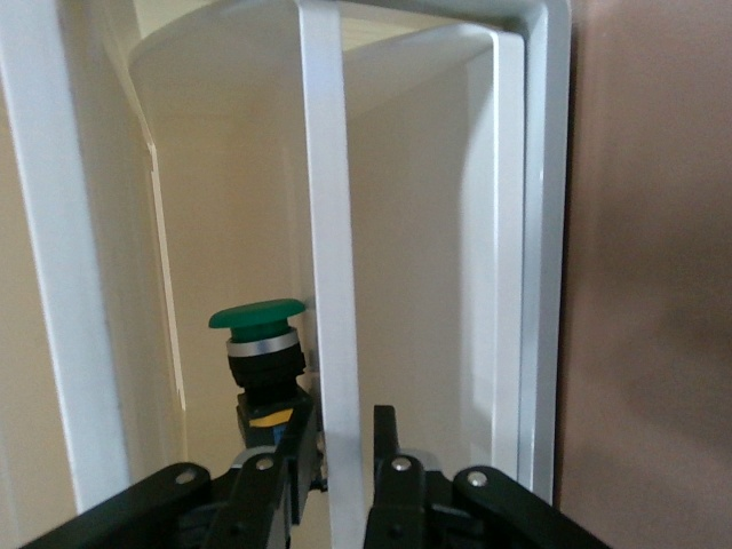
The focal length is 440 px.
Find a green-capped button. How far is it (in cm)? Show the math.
Pixel: (260, 320)
Edge pixels: (221, 328), (298, 314)
Span in the image = √((298 − 221)² + (328 − 314)²) = 78 px
Physical span ≈ 3.0 cm
Distance from the camera = focal length × physical span ÷ span in the image = 440 × 3.0 ÷ 78 = 16.9 cm
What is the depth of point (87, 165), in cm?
9.9
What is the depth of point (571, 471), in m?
0.174
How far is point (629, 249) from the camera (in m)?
0.143
